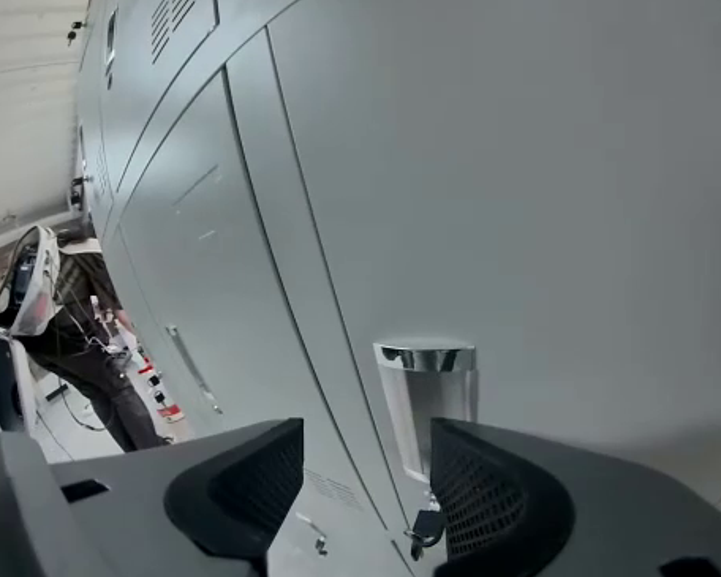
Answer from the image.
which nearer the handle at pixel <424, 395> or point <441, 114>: point <441, 114>
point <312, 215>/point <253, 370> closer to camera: point <312, 215>
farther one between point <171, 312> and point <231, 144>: point <171, 312>
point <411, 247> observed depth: 3.1 inches
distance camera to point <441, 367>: 3.4 inches
